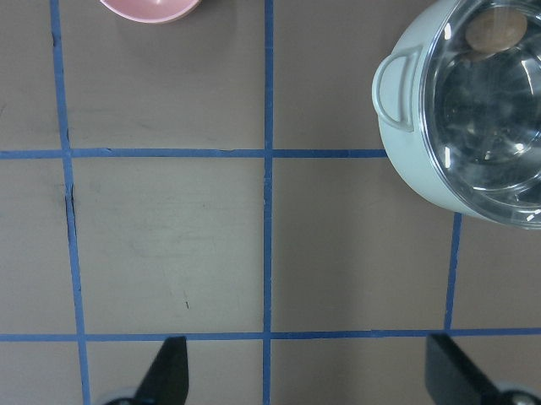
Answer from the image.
Can you tell if the spot at (x=256, y=323) is closer to the camera than the spot at (x=165, y=354)? Format: JSON
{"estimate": false}
Can you tell if the spot at (x=415, y=177) is closer to the camera than the spot at (x=171, y=134)? Format: JSON
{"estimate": true}
The spot at (x=256, y=323) and the spot at (x=322, y=326): distance, in mm? No need to be exact. Format: JSON
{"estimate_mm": 86}
How far from the camera would you say the spot at (x=117, y=250) is, in mm? No need to be exact. Format: JSON
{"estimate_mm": 484}
For the log: distance between the spot at (x=165, y=354) and the spot at (x=261, y=331), in mm? No need to be exact. Format: JSON
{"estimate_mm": 398}
What's the distance from my viewpoint to the spot at (x=322, y=326), in mm? No need to be exact. Format: JSON
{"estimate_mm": 510}
